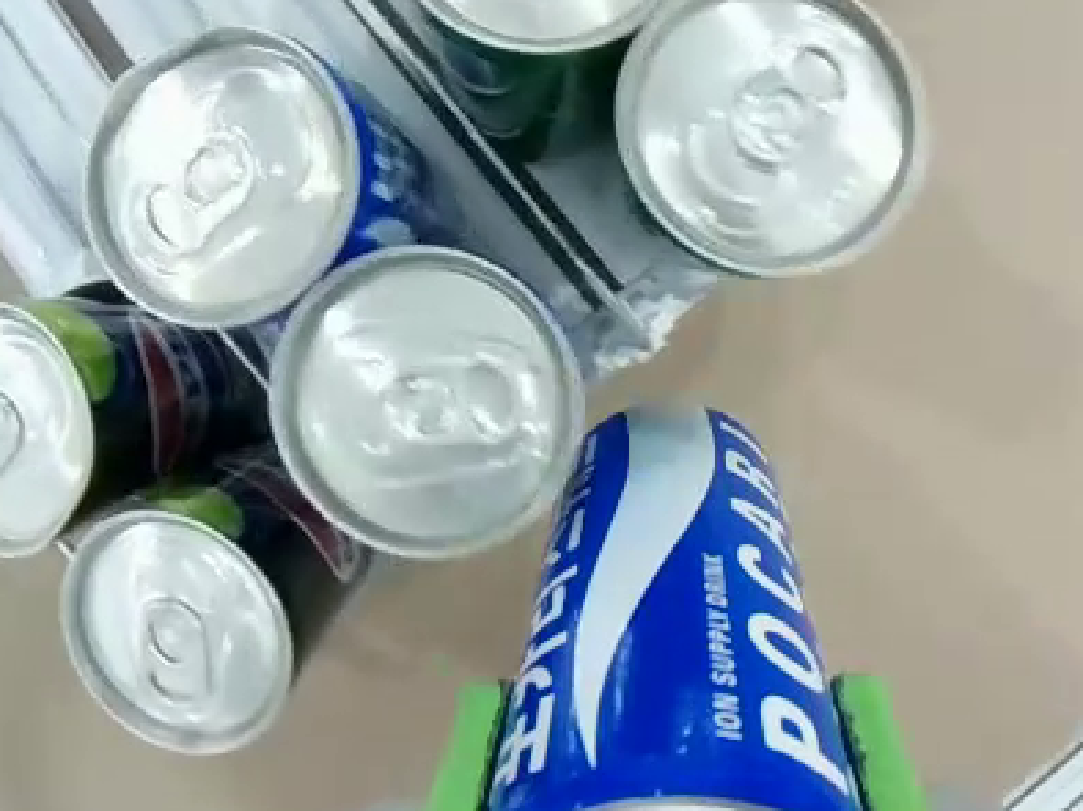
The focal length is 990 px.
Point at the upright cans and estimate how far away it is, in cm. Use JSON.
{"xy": [430, 400], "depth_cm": 15.9}
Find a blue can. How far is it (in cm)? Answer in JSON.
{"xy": [669, 663], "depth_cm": 12.0}
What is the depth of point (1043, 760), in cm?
34.3
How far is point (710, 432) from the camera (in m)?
0.193
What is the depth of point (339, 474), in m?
0.160
